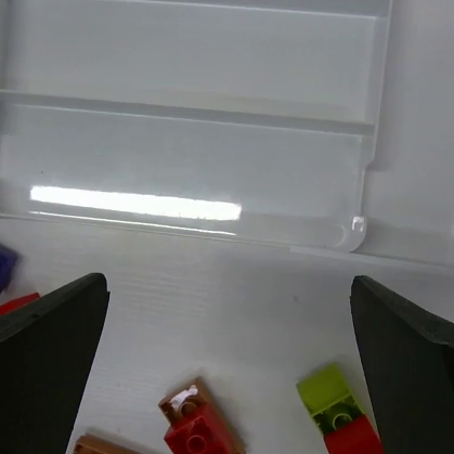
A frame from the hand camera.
(1) If the yellow-green lego at [326, 396] rolls and bumps the red lego at [202, 443], does the red lego at [202, 443] get pushed right or left as the camera sees it?
Solution: Left.
(2) Rotating the image by a half turn, which half holds the yellow-green lego at [326, 396], right or left?
Solution: Left.
